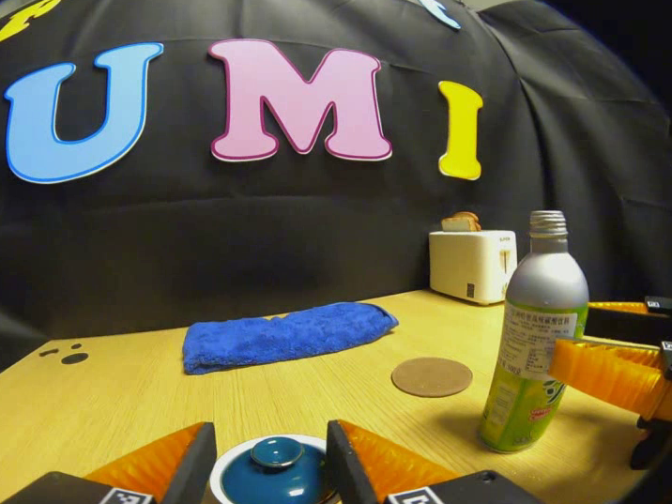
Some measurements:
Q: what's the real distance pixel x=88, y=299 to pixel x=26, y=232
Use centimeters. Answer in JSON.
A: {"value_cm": 20}
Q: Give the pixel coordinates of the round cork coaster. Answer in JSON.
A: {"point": [432, 376]}
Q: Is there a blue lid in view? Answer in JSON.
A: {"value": true}
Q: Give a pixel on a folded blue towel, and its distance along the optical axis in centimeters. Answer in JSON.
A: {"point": [286, 337], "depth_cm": 38}
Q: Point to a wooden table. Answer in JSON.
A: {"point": [123, 395]}
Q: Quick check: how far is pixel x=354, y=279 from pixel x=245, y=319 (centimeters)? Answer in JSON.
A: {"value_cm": 23}
